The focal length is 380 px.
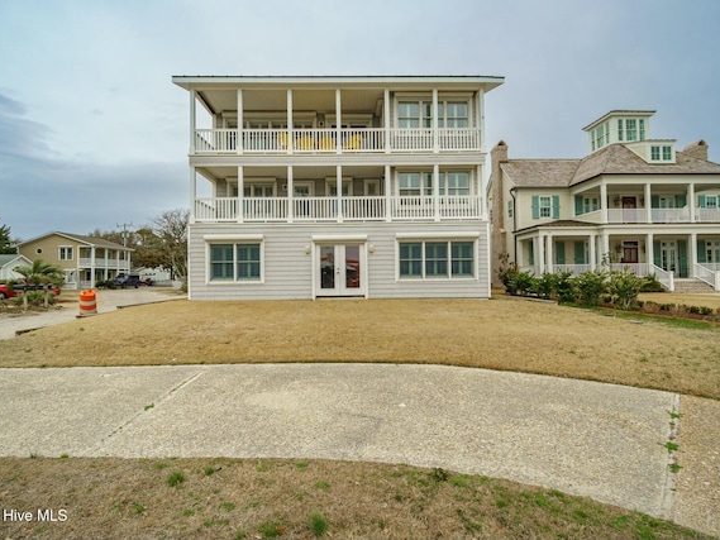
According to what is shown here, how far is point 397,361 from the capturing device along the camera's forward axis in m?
7.29

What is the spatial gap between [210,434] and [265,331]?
18.0 feet

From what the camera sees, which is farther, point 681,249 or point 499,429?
point 681,249

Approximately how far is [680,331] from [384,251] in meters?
10.5

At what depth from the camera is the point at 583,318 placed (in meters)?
12.1

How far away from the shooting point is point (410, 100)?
1842 cm

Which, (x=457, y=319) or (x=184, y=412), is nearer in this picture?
(x=184, y=412)

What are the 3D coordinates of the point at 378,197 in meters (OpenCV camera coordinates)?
(0.84, -3.28, 17.16)

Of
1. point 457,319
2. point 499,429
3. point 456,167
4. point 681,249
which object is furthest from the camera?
point 681,249

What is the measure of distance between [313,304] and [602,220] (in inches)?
754

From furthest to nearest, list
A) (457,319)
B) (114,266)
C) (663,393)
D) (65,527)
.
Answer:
(114,266) > (457,319) > (663,393) > (65,527)

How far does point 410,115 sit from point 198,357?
15.3 metres

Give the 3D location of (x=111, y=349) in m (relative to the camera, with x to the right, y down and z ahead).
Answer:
(-5.47, 1.75, 8.29)

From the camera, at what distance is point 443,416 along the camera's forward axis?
479cm

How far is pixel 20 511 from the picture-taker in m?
2.84

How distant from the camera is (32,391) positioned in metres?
5.85

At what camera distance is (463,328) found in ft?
33.1

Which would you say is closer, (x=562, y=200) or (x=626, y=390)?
(x=626, y=390)

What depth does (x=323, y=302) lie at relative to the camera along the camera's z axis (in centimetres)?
1545

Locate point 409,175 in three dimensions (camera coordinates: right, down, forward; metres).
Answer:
(2.37, -4.61, 18.38)

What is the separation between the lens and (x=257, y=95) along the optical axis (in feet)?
60.3

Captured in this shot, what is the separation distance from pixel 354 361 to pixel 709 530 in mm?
5268

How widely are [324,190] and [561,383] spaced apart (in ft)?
51.8
